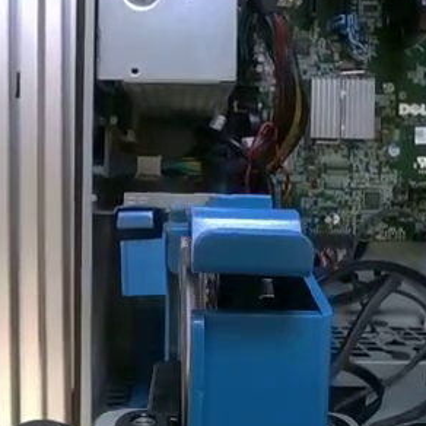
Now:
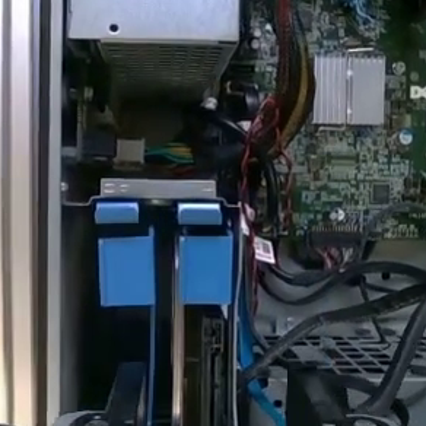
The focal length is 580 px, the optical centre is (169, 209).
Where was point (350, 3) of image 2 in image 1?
[344, 31]
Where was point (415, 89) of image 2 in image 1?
[403, 106]
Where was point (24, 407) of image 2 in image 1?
[55, 385]
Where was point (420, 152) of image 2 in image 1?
[408, 163]
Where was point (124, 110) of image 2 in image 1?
[144, 129]
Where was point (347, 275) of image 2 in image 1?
[341, 272]
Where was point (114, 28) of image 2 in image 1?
[135, 71]
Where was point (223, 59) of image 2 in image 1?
[225, 91]
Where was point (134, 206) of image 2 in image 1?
[150, 214]
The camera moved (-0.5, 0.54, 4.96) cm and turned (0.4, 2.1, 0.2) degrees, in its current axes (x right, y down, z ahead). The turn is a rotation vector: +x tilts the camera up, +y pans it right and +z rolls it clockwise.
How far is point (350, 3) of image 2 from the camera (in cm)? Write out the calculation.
In image 1: (344, 31)
Lens distortion: small
With the camera's turn undone = (344, 31) rotated by (-0.4, -2.1, -0.2) degrees = (320, 37)
Parallax in y = 37 - 3 = 34 px
Pixels from centre = 37 - 209 = -172 px
Depth = (focal length * move down - pixels from centre * move ahead) / parallax = (580 * 0.54 - (-172) * 4.96) / 34 = (313.2 - (-853.12)) / 34 = 1166.32 / 34 = 34.3 cm
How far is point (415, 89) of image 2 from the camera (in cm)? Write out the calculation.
In image 1: (403, 106)
Lens distortion: small
With the camera's turn undone = (403, 106) rotated by (-0.4, -2.1, -0.2) degrees = (378, 111)
Parallax in x = 378 - 415 = -37 px
Pixels from centre = 378 - 169 = 209 px
Depth = (focal length * move right - pixels from centre * move ahead) / parallax = (580 * (-0.5) - 209 * 4.96) / (-37) = (-290 - 1036.64) / (-37) = -1326.64 / (-37) = 35.9 cm
